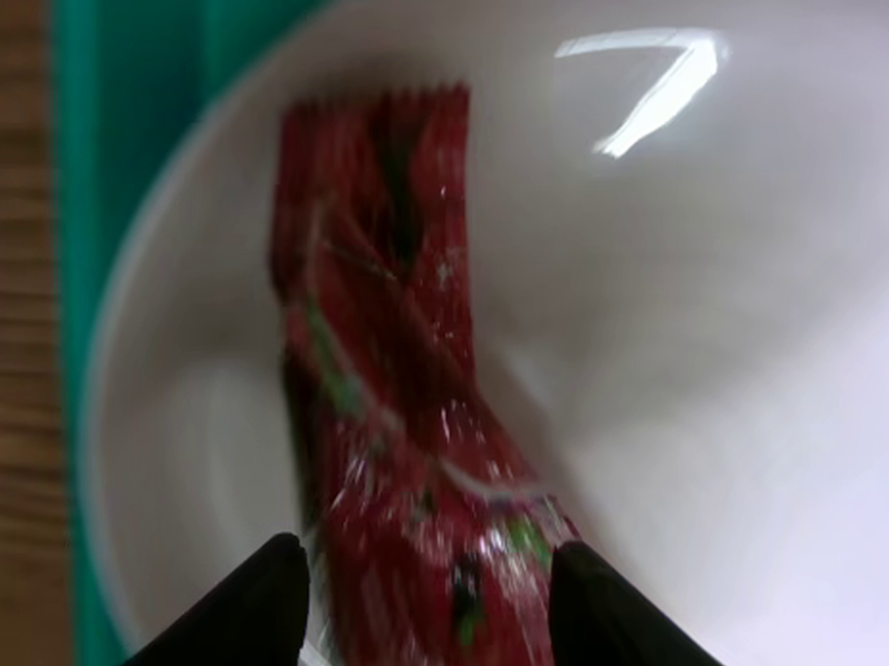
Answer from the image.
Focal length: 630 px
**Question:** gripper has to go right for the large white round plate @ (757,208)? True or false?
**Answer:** True.

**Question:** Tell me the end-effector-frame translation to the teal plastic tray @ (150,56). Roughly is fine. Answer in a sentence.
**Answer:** The TCP reaches the teal plastic tray @ (150,56) after a tool-frame translation of 4 cm to the left, 7 cm up and 4 cm forward.

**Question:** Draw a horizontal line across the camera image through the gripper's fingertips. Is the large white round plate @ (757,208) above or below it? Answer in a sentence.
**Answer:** In the camera image, the large white round plate @ (757,208) is above the gripper's fingertips.

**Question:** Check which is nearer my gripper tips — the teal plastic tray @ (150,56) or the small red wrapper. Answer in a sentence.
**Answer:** Closest is the small red wrapper.

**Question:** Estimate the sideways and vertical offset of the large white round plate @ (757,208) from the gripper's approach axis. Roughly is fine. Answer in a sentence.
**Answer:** Shift 6 cm to the right and 5 cm up.

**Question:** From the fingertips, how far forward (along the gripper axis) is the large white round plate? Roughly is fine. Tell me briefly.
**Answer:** 3 cm or so.

